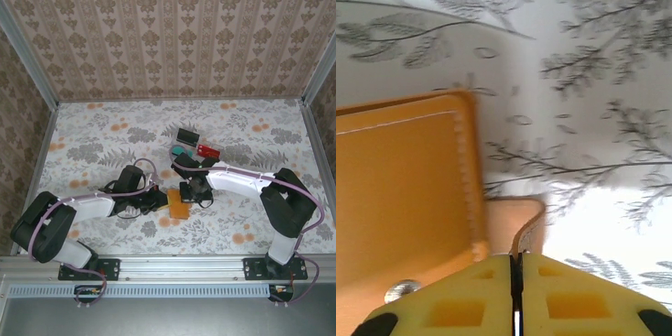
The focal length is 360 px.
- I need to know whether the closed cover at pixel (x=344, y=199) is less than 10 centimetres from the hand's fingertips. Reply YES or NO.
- YES
